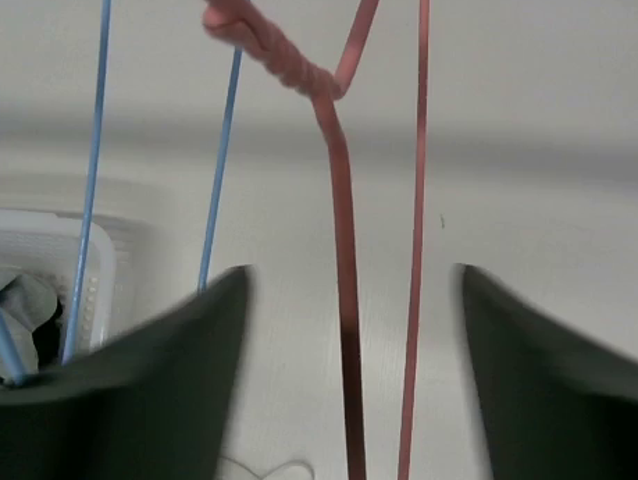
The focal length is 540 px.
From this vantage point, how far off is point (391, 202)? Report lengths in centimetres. Approximately 51.8cm.
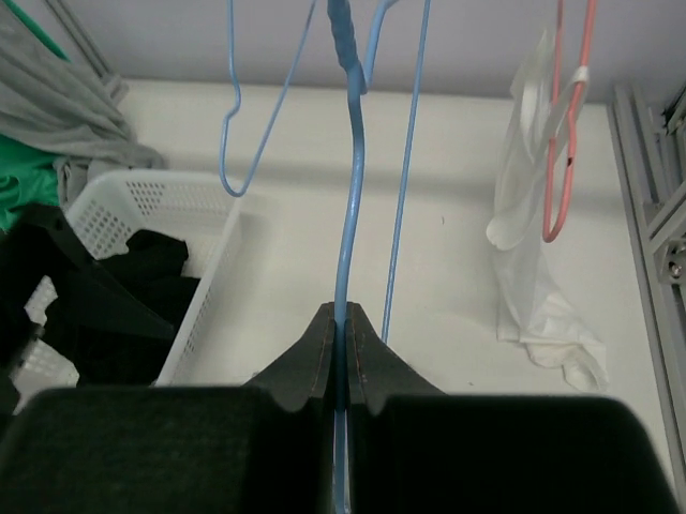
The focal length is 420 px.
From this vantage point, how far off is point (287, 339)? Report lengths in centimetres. Approximately 55.9cm.
